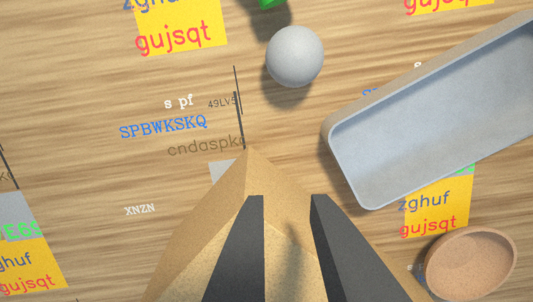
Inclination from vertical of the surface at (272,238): 90°
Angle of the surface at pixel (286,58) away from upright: 68°
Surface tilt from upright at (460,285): 45°
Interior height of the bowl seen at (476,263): 0.021 m
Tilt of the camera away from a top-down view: 19°
